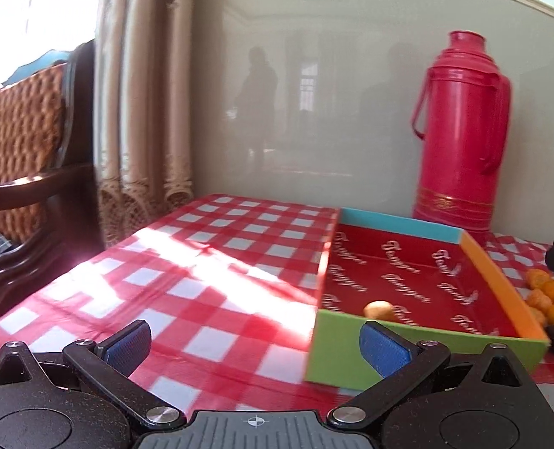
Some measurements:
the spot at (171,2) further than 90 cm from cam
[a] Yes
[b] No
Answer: b
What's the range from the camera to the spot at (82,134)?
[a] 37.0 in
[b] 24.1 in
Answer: b
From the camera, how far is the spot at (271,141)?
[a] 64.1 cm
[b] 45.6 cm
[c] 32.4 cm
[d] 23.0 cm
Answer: a
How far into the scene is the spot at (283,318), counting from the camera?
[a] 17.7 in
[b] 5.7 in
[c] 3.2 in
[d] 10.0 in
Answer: d
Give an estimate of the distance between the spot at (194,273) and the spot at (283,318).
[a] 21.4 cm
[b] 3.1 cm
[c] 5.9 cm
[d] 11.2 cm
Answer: d
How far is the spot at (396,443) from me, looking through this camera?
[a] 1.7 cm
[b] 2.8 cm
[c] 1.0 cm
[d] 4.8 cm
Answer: d
